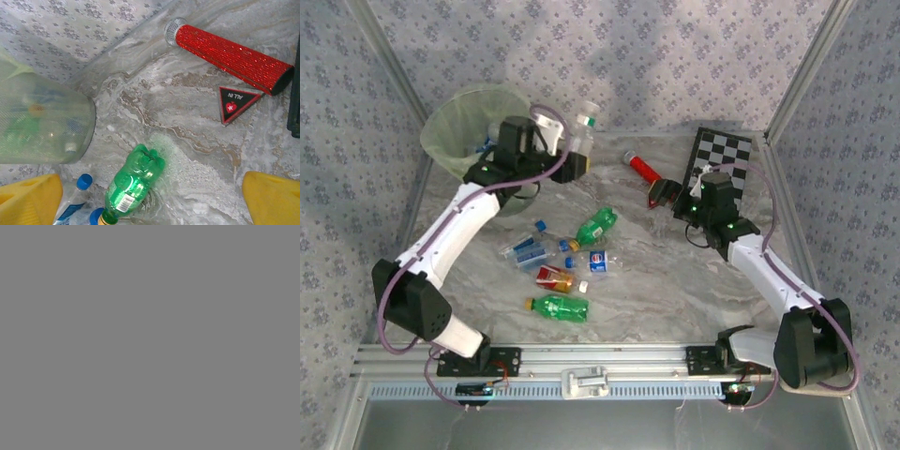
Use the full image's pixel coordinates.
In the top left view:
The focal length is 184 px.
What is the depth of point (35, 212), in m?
0.075
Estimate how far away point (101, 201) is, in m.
0.396
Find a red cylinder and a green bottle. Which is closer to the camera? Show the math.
Red cylinder: pixel (225, 51), depth ≈ 25.0 cm
Green bottle: pixel (133, 180), depth ≈ 28.0 cm
Compare the depths: 25.0 < 28.0
Closer to the camera: red cylinder
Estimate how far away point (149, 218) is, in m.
0.304
